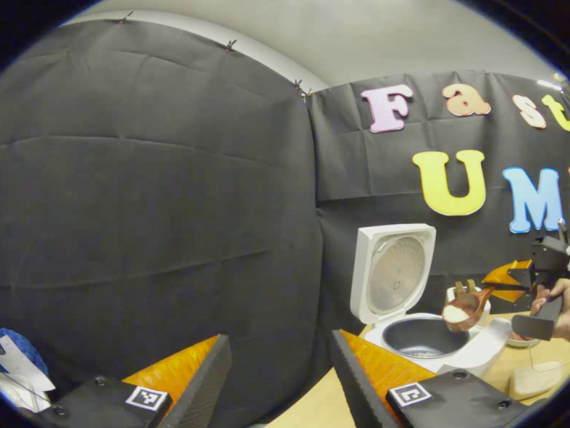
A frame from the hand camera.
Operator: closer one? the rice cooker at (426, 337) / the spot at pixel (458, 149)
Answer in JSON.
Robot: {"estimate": "rice cooker at (426, 337)"}
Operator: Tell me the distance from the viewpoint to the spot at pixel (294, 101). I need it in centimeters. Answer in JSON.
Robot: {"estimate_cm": 132.0}
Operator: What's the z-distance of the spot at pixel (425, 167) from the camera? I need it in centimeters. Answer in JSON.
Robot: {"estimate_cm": 93.4}
